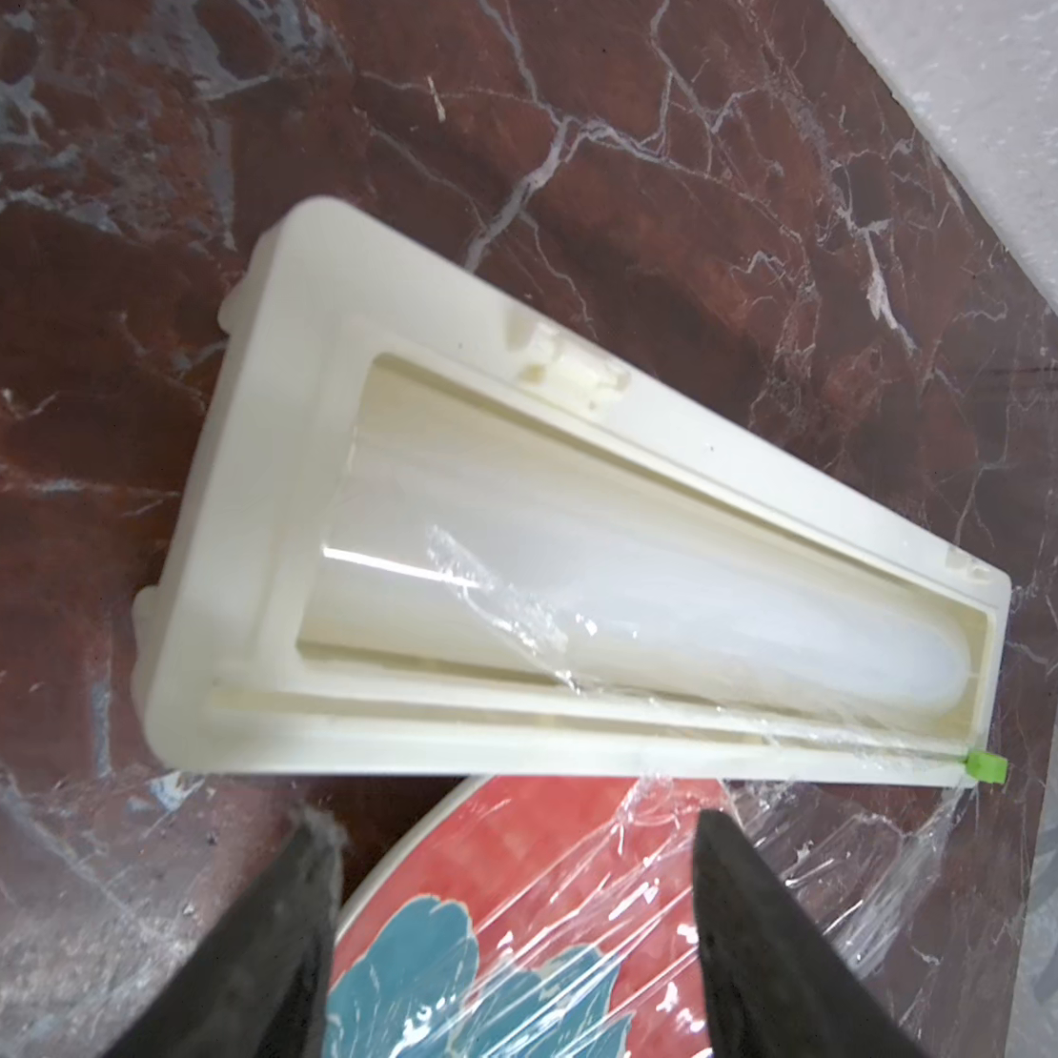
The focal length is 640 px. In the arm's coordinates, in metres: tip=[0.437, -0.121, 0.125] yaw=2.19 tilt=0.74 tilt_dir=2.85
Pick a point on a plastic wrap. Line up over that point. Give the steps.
Plastic wrap: pixel (571, 972)
Going straight down, the gripper lands at: (401, 752)
Gap right in the image ≈ 0.100 m
Gap up in the image ≈ -0.129 m
Image right, in the arm's axes = (cos(yaw), sin(yaw)) = (cos(2.19), sin(2.19)) = (-0.580, 0.814)
Image up, in the arm's axes = (-sin(yaw), cos(yaw)) = (-0.814, -0.580)
Move = gap right × image right + gap up × image up = 0.100 × (-0.580, 0.814) + (-0.129) × (-0.814, -0.580) = (0.047, 0.156) m
Goal = tip + move = (0.437, -0.121) + (0.047, 0.156) = (0.484, 0.035) m
Distance to move = √(0.047² + 0.156²) = 0.163 m
Lined up to begin with (within 0.02 m)? 0.163 ≥ 0.02, so no
